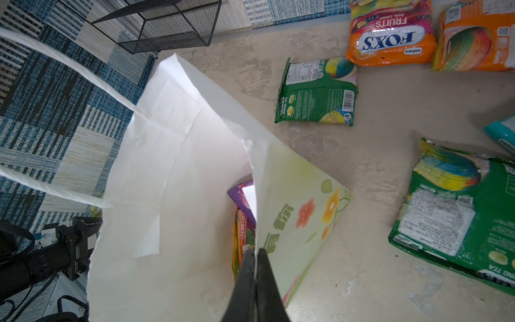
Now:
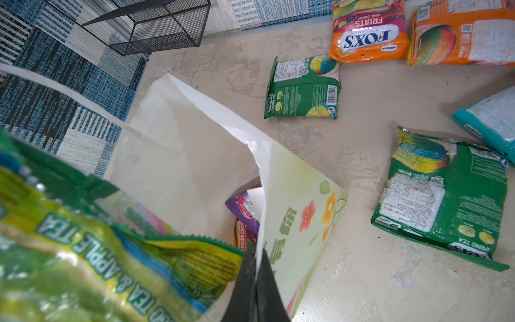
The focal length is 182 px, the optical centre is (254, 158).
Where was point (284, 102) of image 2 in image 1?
[296, 106]
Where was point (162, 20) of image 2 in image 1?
[172, 17]
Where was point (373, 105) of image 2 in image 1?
[393, 113]
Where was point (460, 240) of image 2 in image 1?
[490, 267]
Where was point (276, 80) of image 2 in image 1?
[288, 82]
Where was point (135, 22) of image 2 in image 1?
[145, 20]
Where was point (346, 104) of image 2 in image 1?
[363, 110]
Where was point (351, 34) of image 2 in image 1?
[371, 35]
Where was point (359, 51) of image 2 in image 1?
[379, 53]
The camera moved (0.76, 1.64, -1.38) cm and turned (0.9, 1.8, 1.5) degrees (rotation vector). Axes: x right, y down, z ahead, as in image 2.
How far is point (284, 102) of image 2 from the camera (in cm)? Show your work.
Match in image 1: (296, 106)
Lens distortion: small
Corrected for the turn = (296, 106) rotated by (-0.9, -1.8, -1.5) degrees = (289, 108)
Parallax in y = 108 − 102 = 6 px, too small to triangulate
Depth ≈ 37.1 cm
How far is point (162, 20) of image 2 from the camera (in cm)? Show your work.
Match in image 1: (172, 17)
Lens distortion: small, but non-square pixels can throw off triangulation
Depth ≈ 56.3 cm
